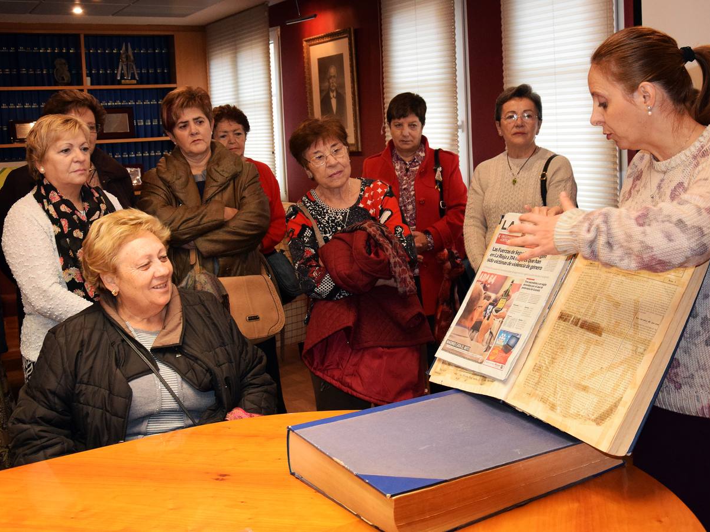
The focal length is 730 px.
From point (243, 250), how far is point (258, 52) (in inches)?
217

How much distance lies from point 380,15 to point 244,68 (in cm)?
257

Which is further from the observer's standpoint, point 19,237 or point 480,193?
point 480,193

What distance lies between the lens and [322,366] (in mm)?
2544

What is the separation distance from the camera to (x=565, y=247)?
48.0 inches

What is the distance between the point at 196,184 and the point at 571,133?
253 centimetres

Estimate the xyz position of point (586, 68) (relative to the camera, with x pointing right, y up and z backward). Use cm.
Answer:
(141, 120, -440)

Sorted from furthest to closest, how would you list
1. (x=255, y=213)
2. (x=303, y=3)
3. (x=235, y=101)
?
(x=235, y=101) → (x=303, y=3) → (x=255, y=213)

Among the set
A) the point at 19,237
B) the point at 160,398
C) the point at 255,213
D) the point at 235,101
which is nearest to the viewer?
the point at 160,398

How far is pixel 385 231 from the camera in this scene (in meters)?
2.52

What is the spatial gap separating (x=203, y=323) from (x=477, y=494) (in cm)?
130

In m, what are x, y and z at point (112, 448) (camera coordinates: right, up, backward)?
(-0.49, -0.37, -1.47)

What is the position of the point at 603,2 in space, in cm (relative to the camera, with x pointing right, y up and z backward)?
(145, 154, -422)

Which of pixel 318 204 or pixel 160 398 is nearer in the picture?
pixel 160 398

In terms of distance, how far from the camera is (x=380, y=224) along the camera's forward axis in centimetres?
256

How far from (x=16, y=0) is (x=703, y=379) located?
6835mm

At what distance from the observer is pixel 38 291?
249 centimetres

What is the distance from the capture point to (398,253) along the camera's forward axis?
2490 mm

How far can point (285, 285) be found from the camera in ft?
11.6

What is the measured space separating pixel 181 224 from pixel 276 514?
6.35ft

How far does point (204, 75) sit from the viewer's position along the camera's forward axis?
358 inches

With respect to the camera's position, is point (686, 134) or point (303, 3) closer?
point (686, 134)

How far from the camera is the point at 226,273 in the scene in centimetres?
306
